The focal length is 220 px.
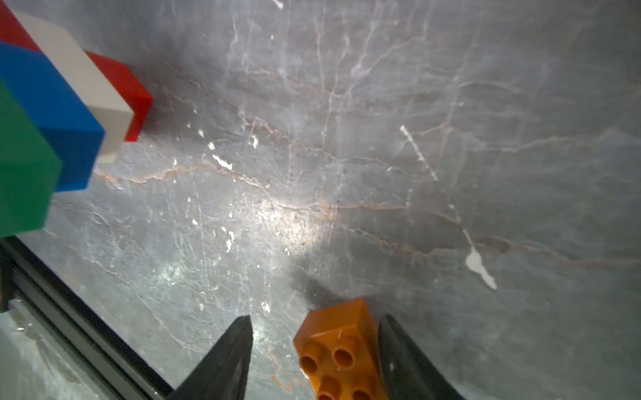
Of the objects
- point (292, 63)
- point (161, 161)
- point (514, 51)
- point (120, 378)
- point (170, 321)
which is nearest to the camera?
point (514, 51)

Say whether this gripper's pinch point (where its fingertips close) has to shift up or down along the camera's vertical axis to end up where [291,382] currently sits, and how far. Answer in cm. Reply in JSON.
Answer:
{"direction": "down", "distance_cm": 4.6}

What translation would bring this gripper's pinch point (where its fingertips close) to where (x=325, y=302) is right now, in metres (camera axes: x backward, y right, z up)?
(-0.016, 0.005, 0.003)

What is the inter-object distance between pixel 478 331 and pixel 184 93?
0.173 meters

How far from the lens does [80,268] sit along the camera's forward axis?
0.192 metres

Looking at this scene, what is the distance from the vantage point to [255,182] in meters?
0.115

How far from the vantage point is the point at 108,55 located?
0.138m

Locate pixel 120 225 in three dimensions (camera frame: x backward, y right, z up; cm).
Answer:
(-16.2, -14.0, -1.8)

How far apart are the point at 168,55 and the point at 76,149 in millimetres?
65

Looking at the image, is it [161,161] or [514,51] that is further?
[161,161]

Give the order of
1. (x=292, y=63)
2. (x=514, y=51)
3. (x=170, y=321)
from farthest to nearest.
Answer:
(x=170, y=321) → (x=292, y=63) → (x=514, y=51)

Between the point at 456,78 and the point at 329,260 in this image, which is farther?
the point at 329,260

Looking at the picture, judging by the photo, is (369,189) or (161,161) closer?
(369,189)

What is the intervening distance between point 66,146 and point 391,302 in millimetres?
143

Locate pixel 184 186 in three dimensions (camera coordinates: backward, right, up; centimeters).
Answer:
(-13.3, -7.7, 0.7)

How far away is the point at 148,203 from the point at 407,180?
0.514 feet

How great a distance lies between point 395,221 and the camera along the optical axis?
9.4cm

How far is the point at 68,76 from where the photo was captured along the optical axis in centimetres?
10.0

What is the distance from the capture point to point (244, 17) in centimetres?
10.2

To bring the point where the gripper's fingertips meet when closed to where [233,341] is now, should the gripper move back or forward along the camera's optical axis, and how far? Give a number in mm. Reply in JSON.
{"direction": "back", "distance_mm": 18}

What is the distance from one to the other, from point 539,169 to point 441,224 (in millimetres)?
34

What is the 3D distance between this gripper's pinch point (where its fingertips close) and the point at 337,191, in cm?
5.5

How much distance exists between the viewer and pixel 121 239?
164 millimetres

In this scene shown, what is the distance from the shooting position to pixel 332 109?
95mm

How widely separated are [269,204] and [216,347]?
5.9 centimetres

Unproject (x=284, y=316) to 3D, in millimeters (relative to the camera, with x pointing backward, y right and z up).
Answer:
(-122, -16, -59)

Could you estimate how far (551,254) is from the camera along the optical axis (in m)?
0.077
